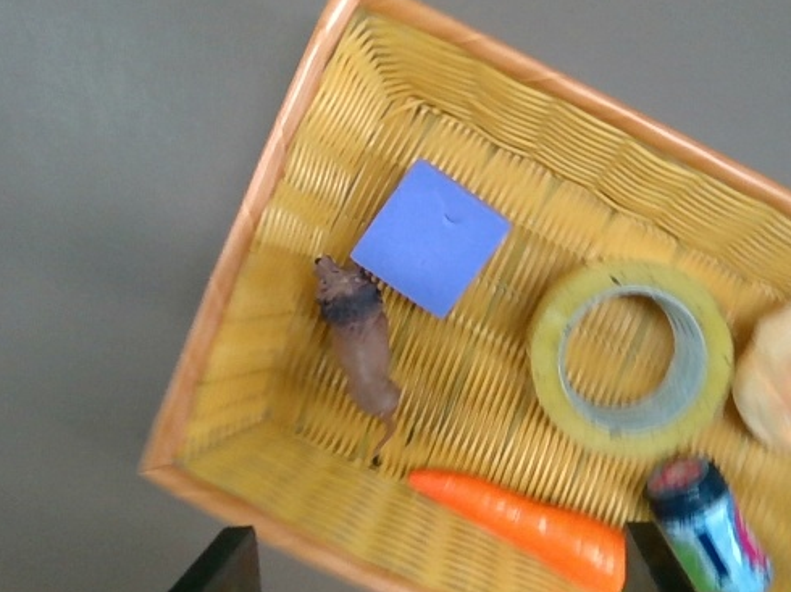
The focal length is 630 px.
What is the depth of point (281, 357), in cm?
37.5
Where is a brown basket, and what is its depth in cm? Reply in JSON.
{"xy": [260, 441], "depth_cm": 36.8}
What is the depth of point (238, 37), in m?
0.38
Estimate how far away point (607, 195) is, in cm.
37.8
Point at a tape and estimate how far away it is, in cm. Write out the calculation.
Position in the image: (648, 428)
Opposite edges: (530, 358), (732, 358)
Apparent size = 732 - 530 = 202 px
Physical size ≈ 11.2 cm
Distance from the camera = focal length · physical size / apparent size = 630 · 11.2 / 202 = 34.9 cm
